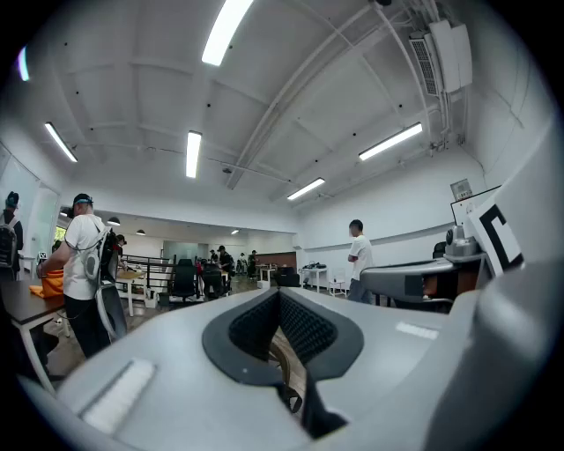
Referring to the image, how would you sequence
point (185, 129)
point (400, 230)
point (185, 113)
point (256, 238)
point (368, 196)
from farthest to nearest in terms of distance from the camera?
point (256, 238), point (368, 196), point (400, 230), point (185, 129), point (185, 113)

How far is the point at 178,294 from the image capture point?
85.31 inches

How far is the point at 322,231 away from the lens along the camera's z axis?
4.527 meters

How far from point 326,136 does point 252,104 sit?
154.8 centimetres

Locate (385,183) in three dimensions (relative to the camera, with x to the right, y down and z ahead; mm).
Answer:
(2899, -1077, 2960)

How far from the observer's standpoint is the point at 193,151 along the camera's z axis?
1.702 m

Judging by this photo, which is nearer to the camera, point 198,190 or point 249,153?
point 249,153

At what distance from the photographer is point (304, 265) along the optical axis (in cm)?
496.9

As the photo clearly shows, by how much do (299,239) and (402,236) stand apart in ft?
11.581

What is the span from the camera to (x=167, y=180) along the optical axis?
2.887m

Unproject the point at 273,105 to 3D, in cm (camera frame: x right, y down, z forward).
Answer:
(-8.0, -183.7, 165.9)

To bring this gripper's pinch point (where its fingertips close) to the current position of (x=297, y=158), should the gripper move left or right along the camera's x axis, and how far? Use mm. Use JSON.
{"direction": "right", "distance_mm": 454}

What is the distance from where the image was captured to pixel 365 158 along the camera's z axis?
211.1 cm

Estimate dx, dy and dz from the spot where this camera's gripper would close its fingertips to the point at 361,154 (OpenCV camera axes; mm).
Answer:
(1517, -1319, 1941)

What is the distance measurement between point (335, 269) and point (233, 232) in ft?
15.421

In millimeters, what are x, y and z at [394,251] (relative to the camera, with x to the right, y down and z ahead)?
(2949, 725, 2723)

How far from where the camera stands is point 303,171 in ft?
11.596

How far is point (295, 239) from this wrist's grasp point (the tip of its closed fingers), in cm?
537.2

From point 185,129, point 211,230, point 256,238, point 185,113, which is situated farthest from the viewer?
point 256,238

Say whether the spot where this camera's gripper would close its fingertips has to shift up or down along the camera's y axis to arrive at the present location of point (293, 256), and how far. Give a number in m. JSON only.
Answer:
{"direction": "down", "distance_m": 1.415}

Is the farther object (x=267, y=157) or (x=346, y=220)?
(x=346, y=220)

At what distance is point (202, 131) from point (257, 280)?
615.4 cm

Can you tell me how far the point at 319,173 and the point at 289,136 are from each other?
1434 mm

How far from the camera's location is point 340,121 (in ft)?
6.603

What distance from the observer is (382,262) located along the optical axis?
2933mm

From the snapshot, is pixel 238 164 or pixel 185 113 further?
pixel 238 164

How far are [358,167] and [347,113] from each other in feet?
5.345
